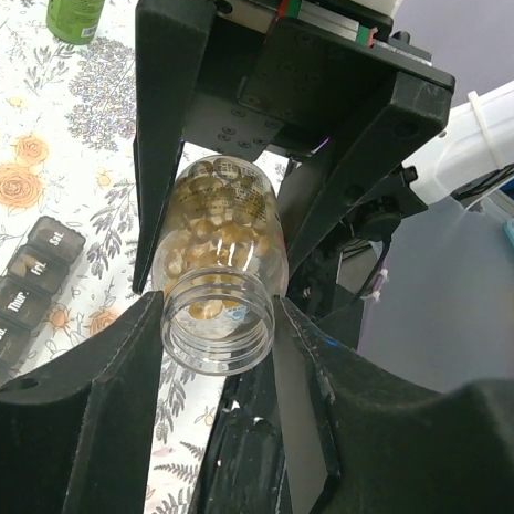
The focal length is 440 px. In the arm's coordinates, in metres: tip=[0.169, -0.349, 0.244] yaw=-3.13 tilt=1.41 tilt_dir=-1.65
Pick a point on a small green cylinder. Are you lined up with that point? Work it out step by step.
Small green cylinder: pixel (74, 8)
Going straight down, the gripper lands at: (218, 305)
Error right in the picture ≈ -0.075 m
Error up in the picture ≈ 0.349 m
Picture right, in the arm's axes = (cos(yaw), sin(yaw)) = (cos(-3.13), sin(-3.13)) = (-1.000, -0.012)
Picture up, in the arm's axes = (-sin(yaw), cos(yaw)) = (0.012, -1.000)
Move = error right × picture right + error up × picture up = -0.075 × (-1.000, -0.012) + 0.349 × (0.012, -1.000) = (0.079, -0.348) m
Target = tip + move = (0.169, -0.349) + (0.079, -0.348) = (0.248, -0.697) m
Length of the move = √(0.079² + (-0.348)²) = 0.357 m
Lined up (within 0.02 m)? 0.357 ≥ 0.02, so no
